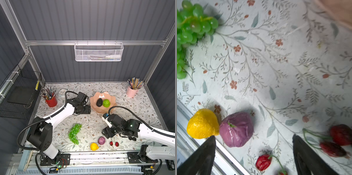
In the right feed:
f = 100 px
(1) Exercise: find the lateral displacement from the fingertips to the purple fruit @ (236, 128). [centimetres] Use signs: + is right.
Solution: -3
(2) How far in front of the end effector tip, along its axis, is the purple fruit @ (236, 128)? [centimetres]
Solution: 5
